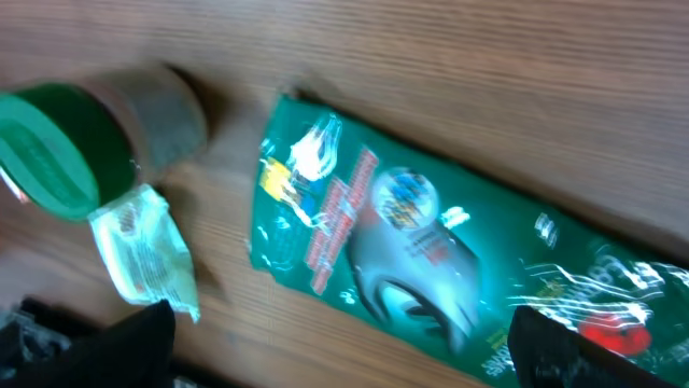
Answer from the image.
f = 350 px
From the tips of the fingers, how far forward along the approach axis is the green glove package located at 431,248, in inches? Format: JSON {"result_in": 3.4}
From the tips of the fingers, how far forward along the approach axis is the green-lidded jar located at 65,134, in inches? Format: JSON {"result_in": 2.6}
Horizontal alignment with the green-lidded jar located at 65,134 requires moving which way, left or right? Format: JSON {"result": "left"}
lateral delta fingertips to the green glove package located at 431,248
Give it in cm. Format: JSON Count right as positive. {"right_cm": 4.8}
